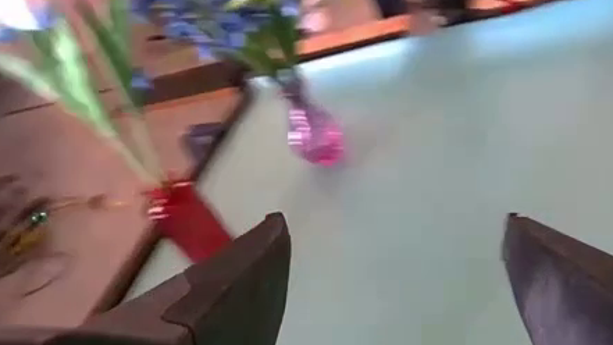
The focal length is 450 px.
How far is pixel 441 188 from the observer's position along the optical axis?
18.06 inches

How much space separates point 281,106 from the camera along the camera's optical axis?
73.3 centimetres

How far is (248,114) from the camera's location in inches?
29.89

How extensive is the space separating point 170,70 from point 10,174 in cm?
136.1

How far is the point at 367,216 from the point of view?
47.5 centimetres

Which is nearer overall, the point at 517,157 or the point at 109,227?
the point at 517,157

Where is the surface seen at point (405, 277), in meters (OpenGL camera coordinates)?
(0.089, -0.094, -0.400)

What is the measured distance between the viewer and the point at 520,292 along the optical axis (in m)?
0.093

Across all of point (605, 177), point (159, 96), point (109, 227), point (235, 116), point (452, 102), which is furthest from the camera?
point (159, 96)

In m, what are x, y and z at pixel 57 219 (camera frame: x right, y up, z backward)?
(-1.390, -0.258, -2.711)

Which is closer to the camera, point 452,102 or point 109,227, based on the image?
point 452,102

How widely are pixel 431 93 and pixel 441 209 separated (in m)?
0.211

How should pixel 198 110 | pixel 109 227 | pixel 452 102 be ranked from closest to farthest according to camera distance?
1. pixel 452 102
2. pixel 109 227
3. pixel 198 110

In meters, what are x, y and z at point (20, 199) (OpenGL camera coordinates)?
(-1.809, -0.168, -3.082)

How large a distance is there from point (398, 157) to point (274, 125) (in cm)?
23.9

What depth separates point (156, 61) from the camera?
13.565ft

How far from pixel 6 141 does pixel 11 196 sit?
1.039 meters

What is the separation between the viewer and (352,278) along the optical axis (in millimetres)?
424

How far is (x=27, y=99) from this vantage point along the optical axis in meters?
4.547

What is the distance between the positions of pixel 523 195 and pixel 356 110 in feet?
0.937

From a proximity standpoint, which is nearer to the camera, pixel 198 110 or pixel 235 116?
pixel 235 116

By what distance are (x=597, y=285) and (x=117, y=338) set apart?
0.221ft

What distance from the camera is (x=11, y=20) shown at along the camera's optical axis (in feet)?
1.024
